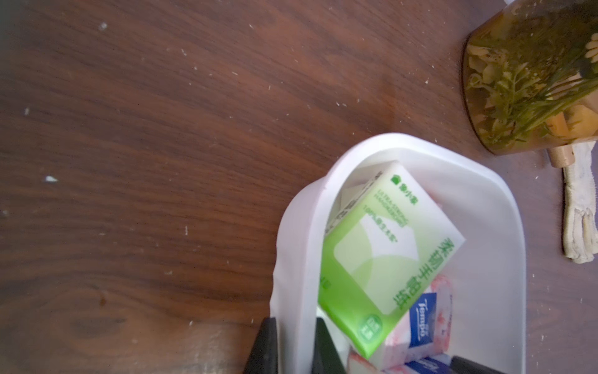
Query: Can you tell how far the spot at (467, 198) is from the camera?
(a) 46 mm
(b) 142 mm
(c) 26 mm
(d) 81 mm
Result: (b)
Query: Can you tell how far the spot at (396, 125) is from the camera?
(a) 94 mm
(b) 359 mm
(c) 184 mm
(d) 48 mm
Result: (c)
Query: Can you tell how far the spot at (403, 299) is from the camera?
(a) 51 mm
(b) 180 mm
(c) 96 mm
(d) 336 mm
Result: (c)
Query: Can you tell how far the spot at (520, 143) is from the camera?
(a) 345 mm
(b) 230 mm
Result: (b)
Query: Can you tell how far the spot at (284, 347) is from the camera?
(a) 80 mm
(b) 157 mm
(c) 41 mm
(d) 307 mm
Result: (a)
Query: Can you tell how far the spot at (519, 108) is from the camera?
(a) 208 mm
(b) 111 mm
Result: (a)
